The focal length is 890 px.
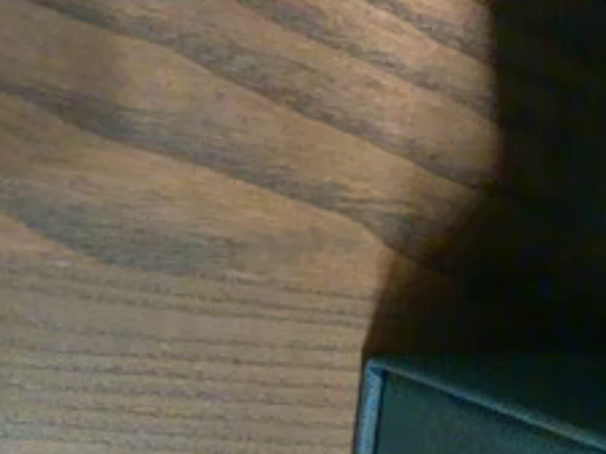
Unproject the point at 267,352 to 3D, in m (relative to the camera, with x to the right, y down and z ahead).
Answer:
(-0.007, 0.024, 0.168)

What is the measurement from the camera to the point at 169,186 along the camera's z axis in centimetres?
15.4

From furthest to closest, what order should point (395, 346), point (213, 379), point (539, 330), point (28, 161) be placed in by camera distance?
point (539, 330) → point (395, 346) → point (213, 379) → point (28, 161)

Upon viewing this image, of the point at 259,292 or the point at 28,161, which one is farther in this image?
the point at 259,292

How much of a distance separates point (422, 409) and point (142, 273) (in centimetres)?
5.8

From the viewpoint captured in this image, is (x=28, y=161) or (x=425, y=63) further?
(x=425, y=63)

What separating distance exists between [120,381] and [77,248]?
25 millimetres

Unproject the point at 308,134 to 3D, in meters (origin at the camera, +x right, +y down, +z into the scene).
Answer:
(0.001, -0.017, 0.168)

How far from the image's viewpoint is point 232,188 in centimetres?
16.1

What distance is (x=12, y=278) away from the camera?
141 mm

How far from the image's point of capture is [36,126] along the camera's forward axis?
141mm

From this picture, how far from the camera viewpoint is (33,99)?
14.0cm

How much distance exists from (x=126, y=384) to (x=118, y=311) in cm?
1.4

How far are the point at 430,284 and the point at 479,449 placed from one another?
0.044m

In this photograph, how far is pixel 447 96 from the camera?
0.185 meters

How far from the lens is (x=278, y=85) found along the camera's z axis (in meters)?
0.164

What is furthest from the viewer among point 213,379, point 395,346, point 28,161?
point 395,346

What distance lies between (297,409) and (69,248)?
5.7cm

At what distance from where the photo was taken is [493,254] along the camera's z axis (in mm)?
197

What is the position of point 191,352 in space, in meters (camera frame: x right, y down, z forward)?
(-0.021, 0.023, 0.160)

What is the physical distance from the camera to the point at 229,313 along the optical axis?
0.535ft

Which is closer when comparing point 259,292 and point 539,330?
point 259,292
